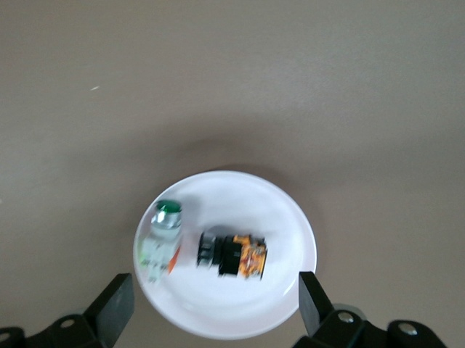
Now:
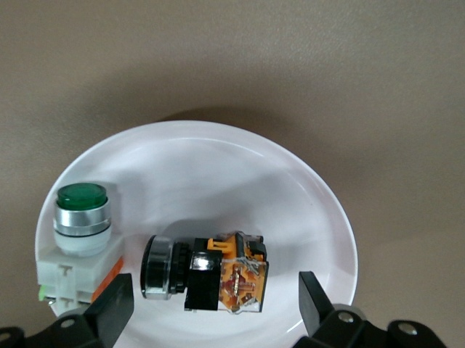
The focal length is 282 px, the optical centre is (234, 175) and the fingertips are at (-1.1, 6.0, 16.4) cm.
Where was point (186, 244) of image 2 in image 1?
[221, 238]
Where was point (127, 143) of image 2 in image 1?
[194, 180]
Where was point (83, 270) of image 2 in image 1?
[167, 247]
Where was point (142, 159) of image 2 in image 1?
[200, 189]
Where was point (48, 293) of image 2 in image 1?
[146, 258]
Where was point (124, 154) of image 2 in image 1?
[191, 185]
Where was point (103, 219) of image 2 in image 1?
[178, 220]
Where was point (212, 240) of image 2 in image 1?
[237, 236]
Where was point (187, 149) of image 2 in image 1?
[226, 185]
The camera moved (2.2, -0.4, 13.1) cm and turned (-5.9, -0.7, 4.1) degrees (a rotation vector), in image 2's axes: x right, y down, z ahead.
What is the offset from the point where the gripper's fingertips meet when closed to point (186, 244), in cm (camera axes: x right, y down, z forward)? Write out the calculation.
Match in image 1: (221, 238)
Lens distortion: small
Corrected for the turn = (221, 238) rotated by (5.9, 0.7, -4.1) degrees = (228, 209)
Parallax in x = 228 − 186 = 42 px
Pixels from centre = 228 − 234 = -6 px
Depth = (focal length × move right − pixels from centre × move ahead) ÷ parallax = (282 × 2.2 − (-6) × 13.1) ÷ 42 = (620.4 − (-78.6)) ÷ 42 = 699 ÷ 42 = 16.6 cm
Right of the camera = (x − centre x) × depth ÷ focal length = (186 − 234) × 16.6 ÷ 282 = -2.8 cm
Down from the camera = (y − centre y) × depth ÷ focal length = (244 − 175) × 16.6 ÷ 282 = 4.1 cm
From the fingertips = (right, down, depth) − fingertips = (-2.8, 4.1, 16.6) − (-1.1, 6.0, 16.4) = (-1.7, -1.9, 0.2) cm
Between the fingers? no
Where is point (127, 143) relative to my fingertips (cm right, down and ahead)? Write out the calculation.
Match in image 1: (194, 180)
Lens distortion: small
Corrected for the turn = (194, 180) rotated by (5.9, 0.7, -4.1) degrees = (197, 154)
Parallax in x = 197 − 127 = 70 px
Pixels from centre = 197 − 234 = -37 px
Depth = (focal length × move right − pixels from centre × move ahead) ÷ parallax = (282 × 2.2 − (-37) × 13.1) ÷ 70 = (620.4 − (-484.7)) ÷ 70 = 1105.1 ÷ 70 = 15.8 cm
Right of the camera = (x − centre x) × depth ÷ focal length = (127 − 234) × 15.8 ÷ 282 = -6.0 cm
Down from the camera = (y − centre y) × depth ÷ focal length = (143 − 175) × 15.8 ÷ 282 = -1.8 cm
From the fingertips = (right, down, depth) − fingertips = (-6.0, -1.8, 15.8) − (-1.1, 6.0, 16.4) = (-4.9, -7.8, -0.6) cm
Between the fingers? no
